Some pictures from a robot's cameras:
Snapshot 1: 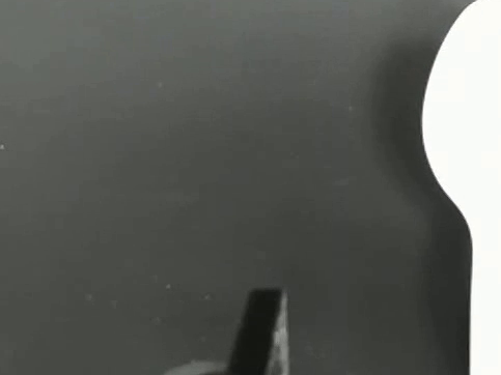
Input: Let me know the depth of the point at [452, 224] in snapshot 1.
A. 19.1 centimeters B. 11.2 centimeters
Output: A.
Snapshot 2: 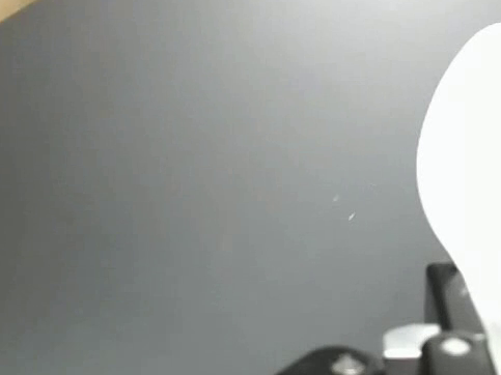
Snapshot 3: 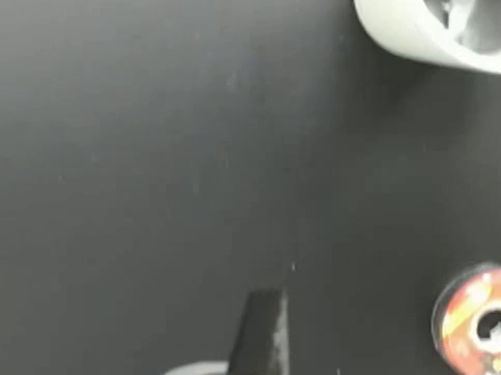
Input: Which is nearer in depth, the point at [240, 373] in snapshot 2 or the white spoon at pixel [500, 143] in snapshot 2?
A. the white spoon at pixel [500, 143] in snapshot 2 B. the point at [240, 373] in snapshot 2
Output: A.
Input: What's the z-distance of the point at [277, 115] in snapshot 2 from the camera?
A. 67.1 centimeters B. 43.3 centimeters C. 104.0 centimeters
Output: B.
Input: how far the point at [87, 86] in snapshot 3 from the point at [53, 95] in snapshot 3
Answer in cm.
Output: 1.7 centimeters
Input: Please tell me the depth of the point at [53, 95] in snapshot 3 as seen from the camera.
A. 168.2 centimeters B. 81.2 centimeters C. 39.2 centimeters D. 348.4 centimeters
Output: C.
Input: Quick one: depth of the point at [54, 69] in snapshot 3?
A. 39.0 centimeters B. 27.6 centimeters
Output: A.
